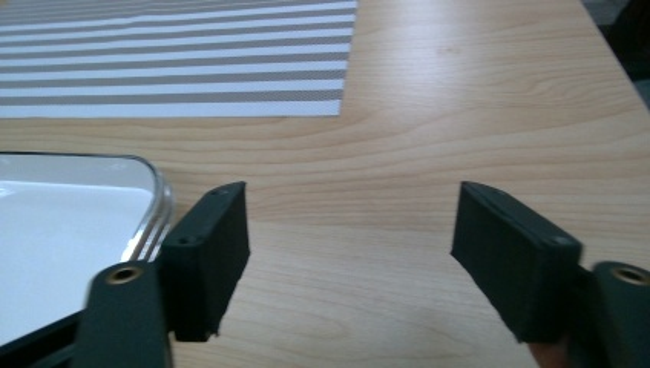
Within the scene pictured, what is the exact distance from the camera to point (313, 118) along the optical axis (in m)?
0.213

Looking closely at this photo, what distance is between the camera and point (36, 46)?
33.2cm

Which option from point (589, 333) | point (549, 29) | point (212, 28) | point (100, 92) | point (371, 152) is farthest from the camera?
point (212, 28)

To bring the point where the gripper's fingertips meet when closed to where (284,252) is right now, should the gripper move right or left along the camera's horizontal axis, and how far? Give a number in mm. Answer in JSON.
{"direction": "left", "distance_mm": 28}

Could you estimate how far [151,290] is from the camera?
6.1 cm

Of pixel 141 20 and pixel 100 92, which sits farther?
pixel 141 20

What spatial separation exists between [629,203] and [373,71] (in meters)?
0.160

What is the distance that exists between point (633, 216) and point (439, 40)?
6.46 inches

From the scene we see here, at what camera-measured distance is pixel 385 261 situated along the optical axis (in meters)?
0.150

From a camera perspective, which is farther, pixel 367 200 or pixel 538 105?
pixel 538 105

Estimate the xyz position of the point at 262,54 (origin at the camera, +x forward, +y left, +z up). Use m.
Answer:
(0.266, 0.049, 0.103)

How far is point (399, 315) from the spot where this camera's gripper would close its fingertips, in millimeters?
57

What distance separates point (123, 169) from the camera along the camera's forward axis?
177mm

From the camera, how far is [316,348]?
13.2 centimetres

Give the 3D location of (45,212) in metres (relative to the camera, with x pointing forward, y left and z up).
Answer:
(0.188, 0.159, -0.016)

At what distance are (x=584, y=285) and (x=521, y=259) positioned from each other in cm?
1.1

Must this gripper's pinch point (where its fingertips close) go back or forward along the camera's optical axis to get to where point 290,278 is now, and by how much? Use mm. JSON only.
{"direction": "forward", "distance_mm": 39}

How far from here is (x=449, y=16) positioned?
26.2cm

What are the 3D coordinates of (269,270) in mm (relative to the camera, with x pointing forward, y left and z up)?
(155, 26, -41)

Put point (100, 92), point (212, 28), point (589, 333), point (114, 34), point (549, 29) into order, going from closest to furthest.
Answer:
point (589, 333) < point (549, 29) < point (100, 92) < point (212, 28) < point (114, 34)

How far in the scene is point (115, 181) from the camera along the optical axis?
0.186m

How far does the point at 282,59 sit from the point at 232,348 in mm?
204

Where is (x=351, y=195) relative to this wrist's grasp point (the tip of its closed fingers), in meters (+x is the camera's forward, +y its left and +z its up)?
(0.062, -0.005, 0.000)

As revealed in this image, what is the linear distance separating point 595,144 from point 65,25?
479 millimetres

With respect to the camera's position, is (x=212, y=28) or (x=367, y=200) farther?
(x=212, y=28)

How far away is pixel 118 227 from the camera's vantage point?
0.175 m

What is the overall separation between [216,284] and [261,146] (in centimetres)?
13.9
